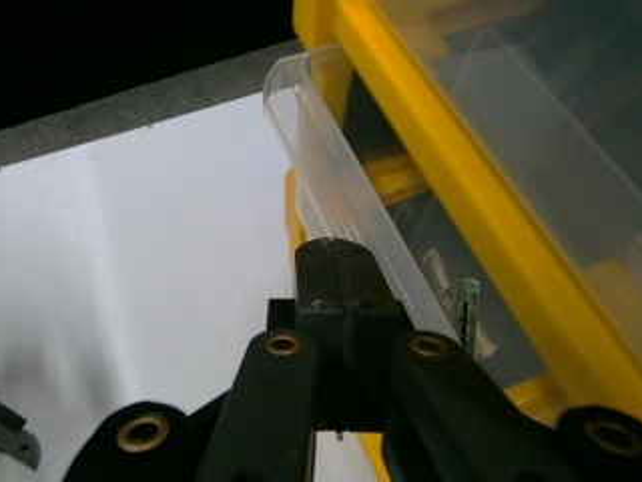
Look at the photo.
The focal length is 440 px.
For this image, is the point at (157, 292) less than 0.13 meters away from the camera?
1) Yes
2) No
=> 2
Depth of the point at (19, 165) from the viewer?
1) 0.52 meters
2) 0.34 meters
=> 2
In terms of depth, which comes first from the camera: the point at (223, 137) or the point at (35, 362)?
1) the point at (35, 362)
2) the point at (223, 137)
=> 1
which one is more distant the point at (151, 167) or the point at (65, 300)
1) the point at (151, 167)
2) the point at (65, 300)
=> 1
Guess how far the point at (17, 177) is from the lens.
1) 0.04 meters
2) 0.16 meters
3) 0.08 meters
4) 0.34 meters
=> 4
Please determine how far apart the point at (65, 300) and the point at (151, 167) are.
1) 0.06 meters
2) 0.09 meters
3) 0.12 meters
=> 3
